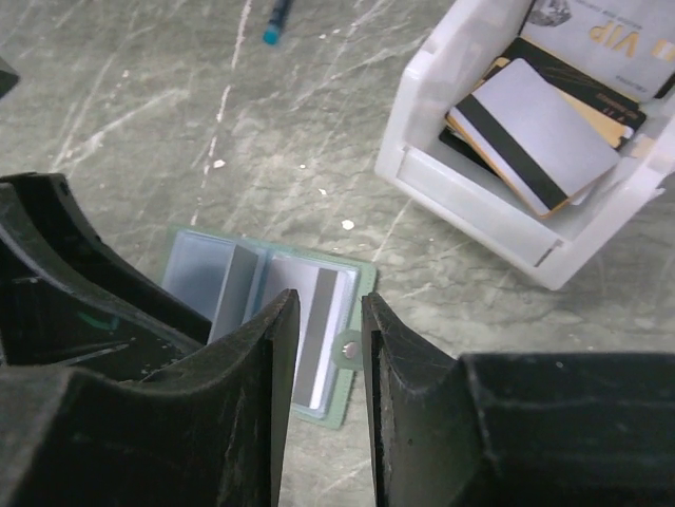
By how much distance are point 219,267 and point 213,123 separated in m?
0.113

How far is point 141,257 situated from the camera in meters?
0.313

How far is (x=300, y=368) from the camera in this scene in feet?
0.849

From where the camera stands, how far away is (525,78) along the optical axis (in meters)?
0.247

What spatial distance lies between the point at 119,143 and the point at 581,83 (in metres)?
0.338

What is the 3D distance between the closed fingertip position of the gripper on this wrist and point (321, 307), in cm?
11.8

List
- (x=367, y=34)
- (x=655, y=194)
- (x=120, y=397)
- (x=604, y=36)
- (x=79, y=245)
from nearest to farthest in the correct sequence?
(x=120, y=397), (x=655, y=194), (x=79, y=245), (x=604, y=36), (x=367, y=34)

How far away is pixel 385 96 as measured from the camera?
28.6cm

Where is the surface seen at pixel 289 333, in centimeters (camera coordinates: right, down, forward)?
(-1.7, 2.5, 12.6)

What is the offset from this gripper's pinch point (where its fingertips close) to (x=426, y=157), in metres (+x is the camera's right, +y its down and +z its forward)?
(0.047, -0.067, 0.075)

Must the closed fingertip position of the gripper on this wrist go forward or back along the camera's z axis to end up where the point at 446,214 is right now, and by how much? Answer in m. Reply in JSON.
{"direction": "forward", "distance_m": 0.080}

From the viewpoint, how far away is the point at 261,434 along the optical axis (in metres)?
0.083

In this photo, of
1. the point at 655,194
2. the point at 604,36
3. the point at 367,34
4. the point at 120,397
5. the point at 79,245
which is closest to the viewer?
the point at 120,397

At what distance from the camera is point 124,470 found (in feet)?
0.131

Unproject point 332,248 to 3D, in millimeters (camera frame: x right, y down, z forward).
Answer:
(-8, -1, 277)

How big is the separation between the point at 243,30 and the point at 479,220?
0.794ft

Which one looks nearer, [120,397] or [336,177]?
[120,397]

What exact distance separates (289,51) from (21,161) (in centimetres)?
25.7

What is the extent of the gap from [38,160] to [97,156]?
63 mm

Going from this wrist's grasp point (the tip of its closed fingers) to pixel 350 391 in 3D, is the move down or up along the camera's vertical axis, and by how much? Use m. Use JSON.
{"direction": "down", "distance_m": 0.071}

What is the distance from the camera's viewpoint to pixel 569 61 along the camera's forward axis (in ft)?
0.825

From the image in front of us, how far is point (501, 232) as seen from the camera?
217mm

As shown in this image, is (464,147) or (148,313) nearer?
(148,313)

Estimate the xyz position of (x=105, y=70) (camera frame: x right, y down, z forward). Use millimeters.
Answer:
(-206, -155, 353)

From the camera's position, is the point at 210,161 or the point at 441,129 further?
the point at 210,161

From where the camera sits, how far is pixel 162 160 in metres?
0.323

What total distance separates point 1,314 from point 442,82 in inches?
9.22
